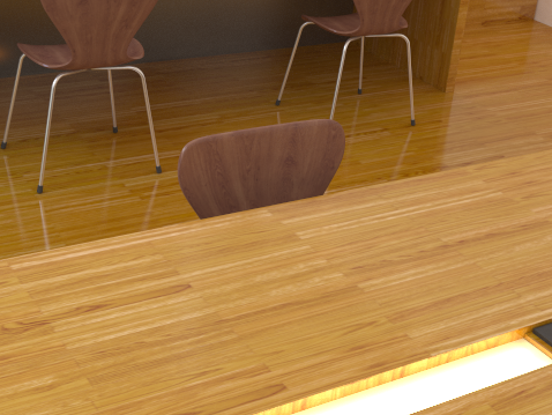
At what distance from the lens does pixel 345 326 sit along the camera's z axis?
5.26 ft

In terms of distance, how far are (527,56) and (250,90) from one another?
1.57 m

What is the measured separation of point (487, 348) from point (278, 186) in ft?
2.14

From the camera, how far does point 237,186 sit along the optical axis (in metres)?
2.06

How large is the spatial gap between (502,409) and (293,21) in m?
3.45

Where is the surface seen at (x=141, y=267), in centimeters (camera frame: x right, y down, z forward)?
(-22, 10, 171)

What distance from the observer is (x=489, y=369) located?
1.57 m

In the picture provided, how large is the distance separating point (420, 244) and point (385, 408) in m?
0.47

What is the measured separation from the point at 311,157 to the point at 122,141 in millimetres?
1626

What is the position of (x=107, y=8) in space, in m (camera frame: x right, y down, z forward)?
(-0.51, -0.60, 3.07)

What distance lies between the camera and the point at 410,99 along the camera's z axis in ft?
13.0

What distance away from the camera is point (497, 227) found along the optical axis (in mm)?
1952

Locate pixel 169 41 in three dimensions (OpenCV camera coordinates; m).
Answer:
(-0.46, -0.72, 4.40)

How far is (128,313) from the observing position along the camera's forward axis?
1583mm

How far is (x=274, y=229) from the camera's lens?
1.87 metres

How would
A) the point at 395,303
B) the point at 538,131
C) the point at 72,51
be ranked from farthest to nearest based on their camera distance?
the point at 538,131 > the point at 72,51 > the point at 395,303

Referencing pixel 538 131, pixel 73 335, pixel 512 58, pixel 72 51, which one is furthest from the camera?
pixel 512 58

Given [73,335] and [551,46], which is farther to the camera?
[551,46]

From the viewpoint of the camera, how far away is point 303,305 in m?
1.65

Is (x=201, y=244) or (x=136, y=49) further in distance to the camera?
(x=136, y=49)

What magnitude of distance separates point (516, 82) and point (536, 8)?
3.82 feet

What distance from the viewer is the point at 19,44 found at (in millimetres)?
3254

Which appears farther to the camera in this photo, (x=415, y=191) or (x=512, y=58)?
(x=512, y=58)
